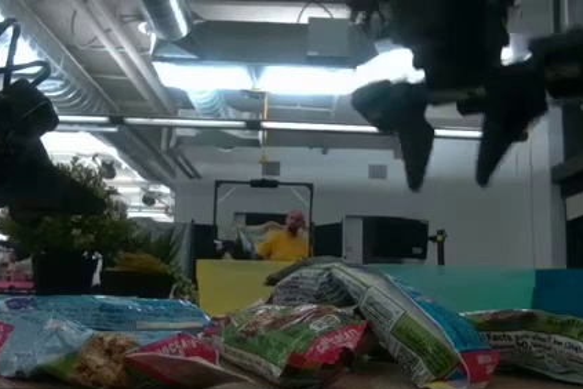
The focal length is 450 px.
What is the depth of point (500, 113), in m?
0.312
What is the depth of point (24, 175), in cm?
38.9
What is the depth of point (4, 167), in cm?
37.5
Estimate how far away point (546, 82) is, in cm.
31.2
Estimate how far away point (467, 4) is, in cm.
29.1
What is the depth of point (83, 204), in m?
0.412
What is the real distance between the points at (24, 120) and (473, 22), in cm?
39.1
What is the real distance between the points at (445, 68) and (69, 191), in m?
0.341
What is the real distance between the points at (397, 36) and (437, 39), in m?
0.033
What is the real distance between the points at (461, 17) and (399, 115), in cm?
8.4
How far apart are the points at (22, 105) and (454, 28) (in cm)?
37.0
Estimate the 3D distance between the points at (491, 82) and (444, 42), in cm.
4.9
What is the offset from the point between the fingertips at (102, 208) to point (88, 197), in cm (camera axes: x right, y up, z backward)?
-0.8, 0.9, 1.0
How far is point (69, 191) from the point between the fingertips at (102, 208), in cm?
3.2
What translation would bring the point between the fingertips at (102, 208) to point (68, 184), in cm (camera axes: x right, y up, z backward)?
-2.4, 2.1, 1.7
